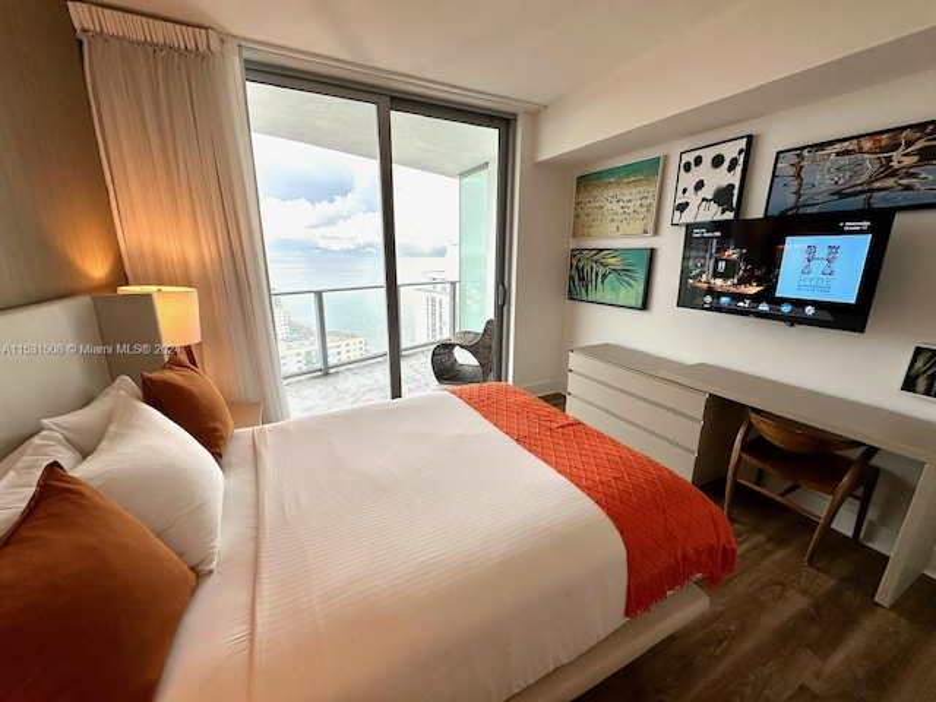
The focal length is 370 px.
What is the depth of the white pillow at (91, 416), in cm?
116.7
